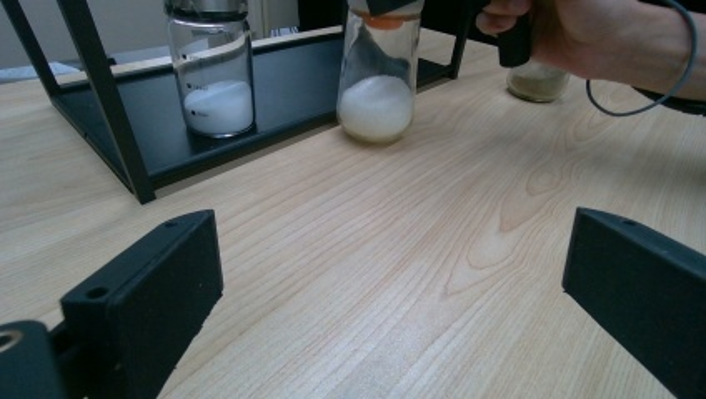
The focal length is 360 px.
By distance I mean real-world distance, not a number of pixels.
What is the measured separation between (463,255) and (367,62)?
5.94 inches

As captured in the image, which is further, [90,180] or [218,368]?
[90,180]

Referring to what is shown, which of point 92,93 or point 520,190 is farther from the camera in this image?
point 92,93

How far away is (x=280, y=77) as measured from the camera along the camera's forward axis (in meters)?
0.401

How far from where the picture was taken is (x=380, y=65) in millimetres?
262

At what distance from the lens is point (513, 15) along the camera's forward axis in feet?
0.919

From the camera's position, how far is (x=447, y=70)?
0.449 meters

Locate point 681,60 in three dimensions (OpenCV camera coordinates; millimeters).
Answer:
(234, -99, 256)

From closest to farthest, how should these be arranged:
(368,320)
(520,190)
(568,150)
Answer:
(368,320) → (520,190) → (568,150)

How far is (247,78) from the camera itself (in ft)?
0.925

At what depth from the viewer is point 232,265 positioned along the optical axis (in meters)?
0.197

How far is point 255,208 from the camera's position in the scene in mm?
239

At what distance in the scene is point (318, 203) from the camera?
24.8 cm

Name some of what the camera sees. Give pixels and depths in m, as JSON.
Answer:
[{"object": "shelf jar", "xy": [210, 78], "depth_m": 0.261}]

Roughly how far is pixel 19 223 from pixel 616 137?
1.618ft

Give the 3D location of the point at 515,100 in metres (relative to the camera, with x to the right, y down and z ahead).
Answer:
(0.189, -0.116, 0.419)

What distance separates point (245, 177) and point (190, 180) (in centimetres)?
3.8

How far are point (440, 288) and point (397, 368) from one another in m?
0.054
